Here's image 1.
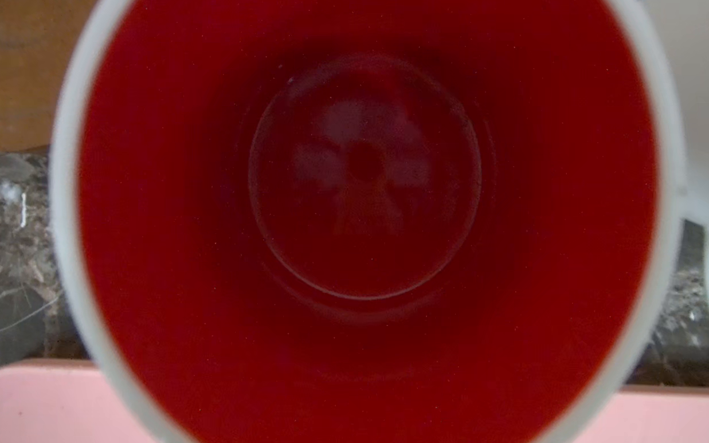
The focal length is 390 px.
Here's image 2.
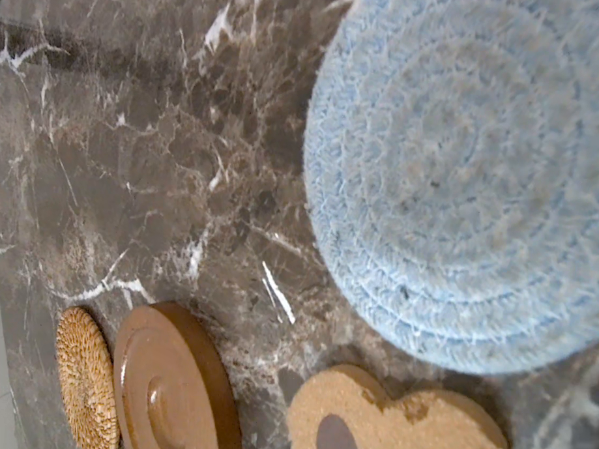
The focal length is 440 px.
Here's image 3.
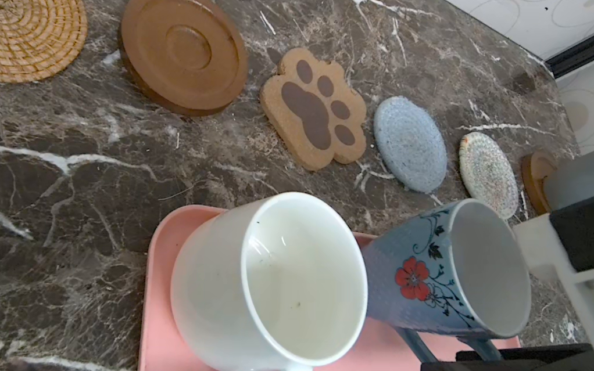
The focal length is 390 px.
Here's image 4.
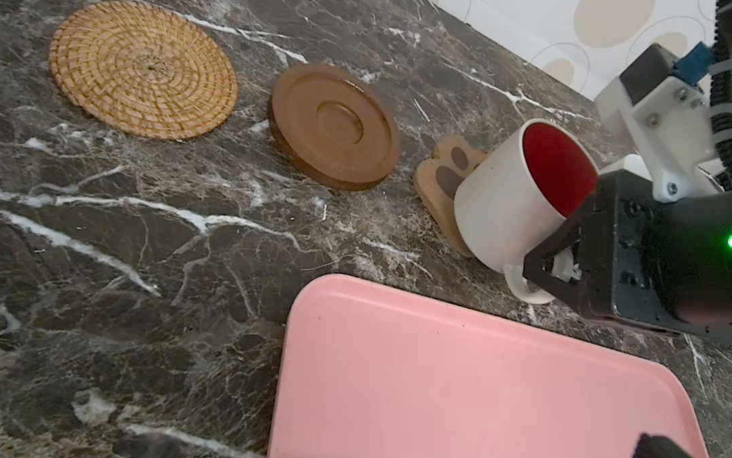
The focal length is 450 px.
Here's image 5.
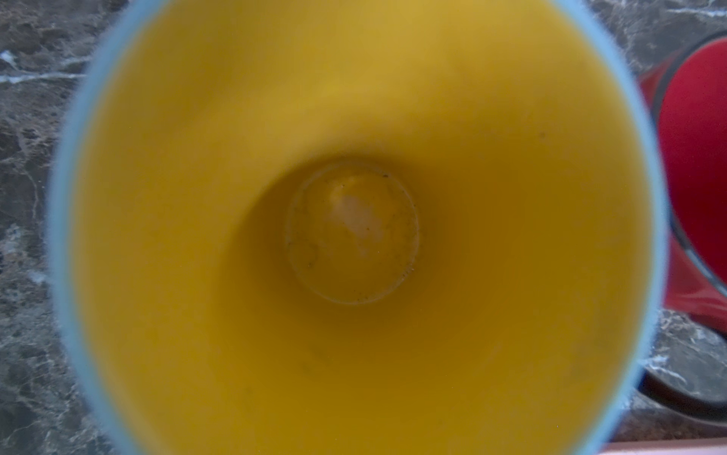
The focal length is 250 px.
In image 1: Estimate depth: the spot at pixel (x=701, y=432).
159 millimetres.
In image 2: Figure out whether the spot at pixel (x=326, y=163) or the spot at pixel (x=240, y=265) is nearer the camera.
The spot at pixel (x=326, y=163).
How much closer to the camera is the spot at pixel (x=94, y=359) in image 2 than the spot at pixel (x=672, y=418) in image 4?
86 millimetres.
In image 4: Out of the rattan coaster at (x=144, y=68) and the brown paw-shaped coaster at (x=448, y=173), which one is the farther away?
The brown paw-shaped coaster.
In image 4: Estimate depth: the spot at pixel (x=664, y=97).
227 millimetres.
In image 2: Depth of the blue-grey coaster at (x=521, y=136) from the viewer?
94 millimetres.
